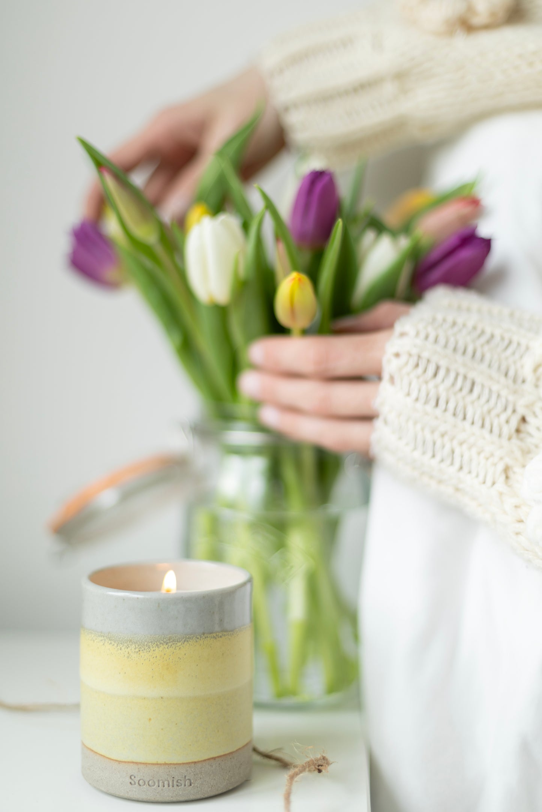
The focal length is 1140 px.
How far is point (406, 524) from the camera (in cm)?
56.8
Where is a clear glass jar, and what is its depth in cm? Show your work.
Pixel: (287, 551)
Edge pixels: (248, 419), (328, 699)
Span in pixels = sqrt((328 - 248)**2 + (699 - 419)**2) = 291 px
Real span ~ 16.5 cm
Depth = focal length * real span / span in pixels = 1140 * 16.5 / 291 = 64.6 cm
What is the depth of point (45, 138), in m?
0.759
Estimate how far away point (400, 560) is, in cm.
56.6
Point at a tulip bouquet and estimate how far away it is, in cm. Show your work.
Pixel: (254, 304)
Edge pixels: (257, 118), (298, 698)
Span in pixels = sqrt((298 - 257)**2 + (698 - 118)**2) = 581 px
Real span ~ 32.2 cm
Depth = focal length * real span / span in pixels = 1140 * 32.2 / 581 = 63.2 cm
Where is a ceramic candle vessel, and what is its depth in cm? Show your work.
Pixel: (167, 681)
Edge pixels: (163, 800), (170, 563)
Span in pixels = sqrt((170 - 163)**2 + (800 - 563)**2) = 237 px
Real span ~ 10.3 cm
Depth = focal length * real span / span in pixels = 1140 * 10.3 / 237 = 49.5 cm
